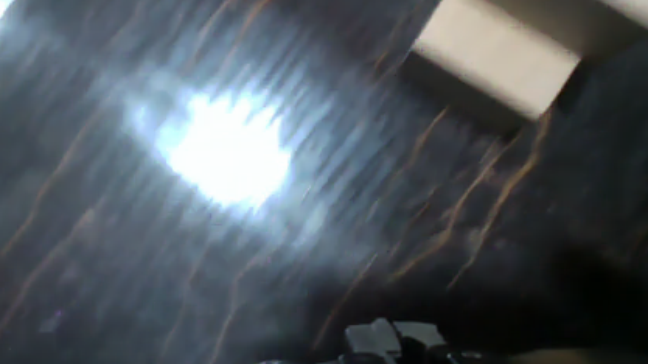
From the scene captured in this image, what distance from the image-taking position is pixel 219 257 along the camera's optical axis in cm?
33.0

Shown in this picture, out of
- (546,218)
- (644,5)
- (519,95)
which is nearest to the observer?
(644,5)

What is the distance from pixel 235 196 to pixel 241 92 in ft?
0.164

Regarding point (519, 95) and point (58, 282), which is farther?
point (58, 282)

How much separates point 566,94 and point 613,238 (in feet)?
0.235

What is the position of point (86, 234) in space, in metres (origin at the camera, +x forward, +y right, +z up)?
(0.326, -0.112, -0.025)

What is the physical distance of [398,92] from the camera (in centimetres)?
34.0

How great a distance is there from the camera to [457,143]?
0.341 meters

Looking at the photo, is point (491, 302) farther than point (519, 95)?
Yes

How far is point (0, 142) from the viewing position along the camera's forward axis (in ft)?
1.067

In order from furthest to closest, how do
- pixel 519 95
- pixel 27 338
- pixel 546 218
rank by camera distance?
pixel 546 218, pixel 27 338, pixel 519 95

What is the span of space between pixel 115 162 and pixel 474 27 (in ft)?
0.565

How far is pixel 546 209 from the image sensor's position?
0.342 meters

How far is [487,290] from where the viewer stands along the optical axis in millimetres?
338

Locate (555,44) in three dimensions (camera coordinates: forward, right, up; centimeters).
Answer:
(28.2, 8.9, 5.3)

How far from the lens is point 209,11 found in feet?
1.103

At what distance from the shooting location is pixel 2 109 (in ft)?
1.070

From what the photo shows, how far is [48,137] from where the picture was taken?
0.327 metres

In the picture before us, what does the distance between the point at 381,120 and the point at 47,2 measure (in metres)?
0.170

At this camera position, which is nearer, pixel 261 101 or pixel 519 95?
pixel 519 95

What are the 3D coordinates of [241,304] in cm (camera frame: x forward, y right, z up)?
(32.9, -3.9, -5.8)

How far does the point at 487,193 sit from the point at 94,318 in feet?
0.639

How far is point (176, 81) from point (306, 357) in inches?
5.69
